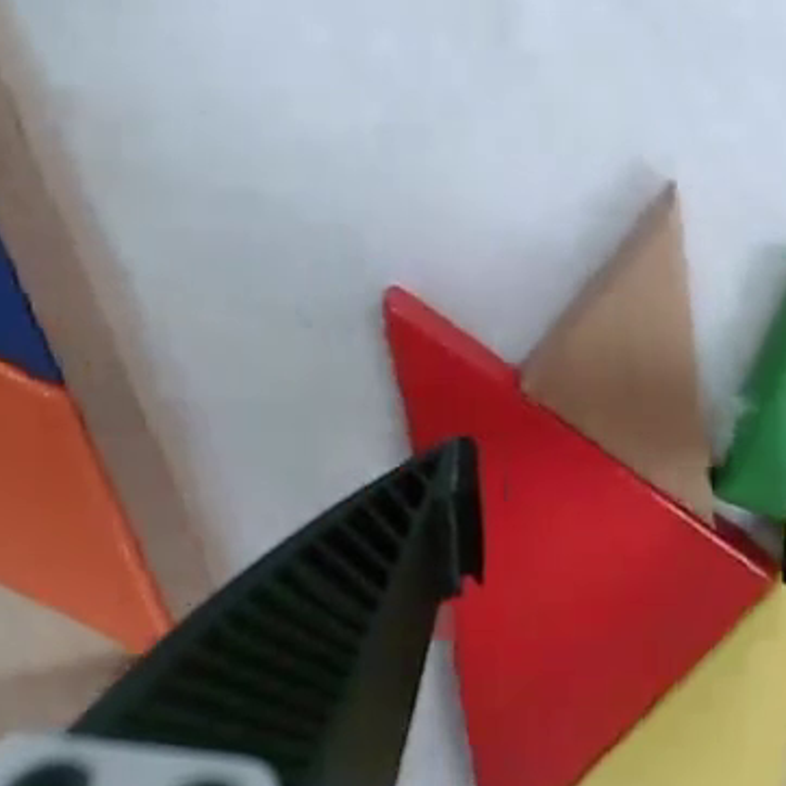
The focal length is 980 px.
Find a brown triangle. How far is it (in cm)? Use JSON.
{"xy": [613, 365], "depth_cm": 13.3}
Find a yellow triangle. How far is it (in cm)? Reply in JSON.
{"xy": [708, 756], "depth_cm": 15.7}
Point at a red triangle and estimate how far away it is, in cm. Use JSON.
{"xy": [606, 593], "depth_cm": 14.6}
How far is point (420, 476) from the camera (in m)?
0.116
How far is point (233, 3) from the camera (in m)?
0.127
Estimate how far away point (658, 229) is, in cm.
12.6
